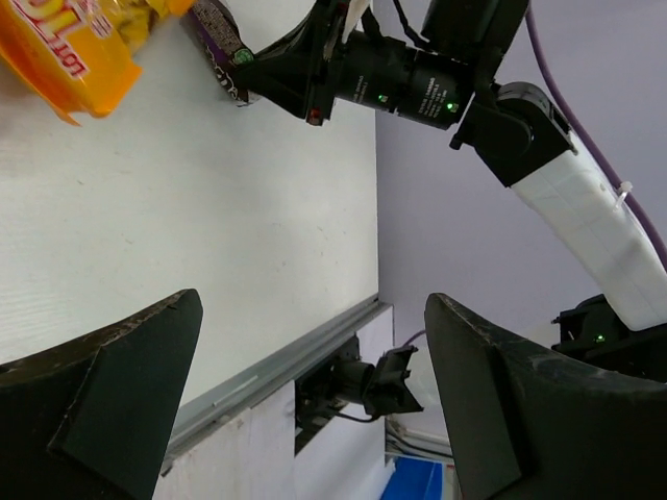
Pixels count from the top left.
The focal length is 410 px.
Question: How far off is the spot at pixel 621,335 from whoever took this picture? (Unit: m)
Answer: Approximately 0.370 meters.

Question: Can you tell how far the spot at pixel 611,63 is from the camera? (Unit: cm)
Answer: Approximately 64.7 centimeters.

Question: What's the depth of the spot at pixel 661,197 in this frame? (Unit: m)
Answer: Approximately 0.645 meters.

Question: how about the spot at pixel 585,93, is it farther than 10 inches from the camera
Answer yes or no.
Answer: Yes.

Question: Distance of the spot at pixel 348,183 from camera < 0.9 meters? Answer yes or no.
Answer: Yes.

